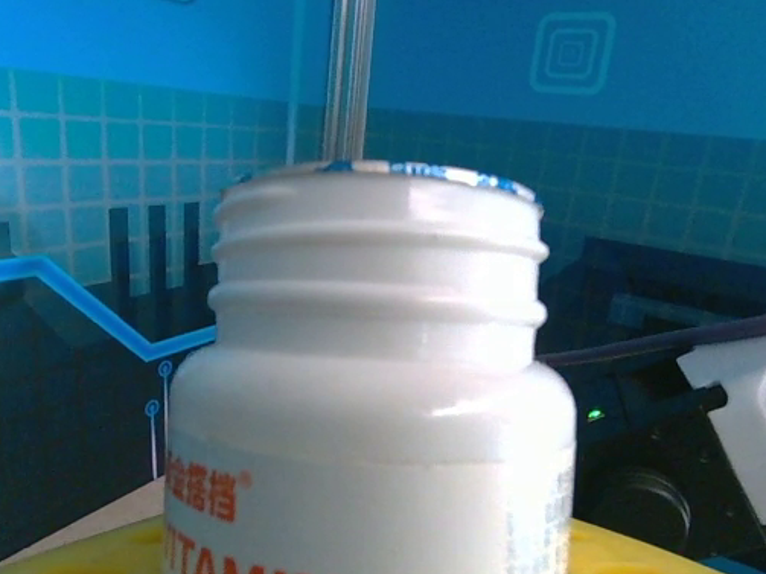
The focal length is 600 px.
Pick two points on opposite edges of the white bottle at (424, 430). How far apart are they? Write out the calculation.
Actual size: about 3.9 cm
Opposite edges: (171, 420), (572, 437)
Apparent size = sqrt((572 - 171)^2 + (437 - 420)^2) = 401 px
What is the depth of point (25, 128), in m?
0.45
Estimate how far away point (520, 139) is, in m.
0.64
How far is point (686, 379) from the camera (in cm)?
22.9
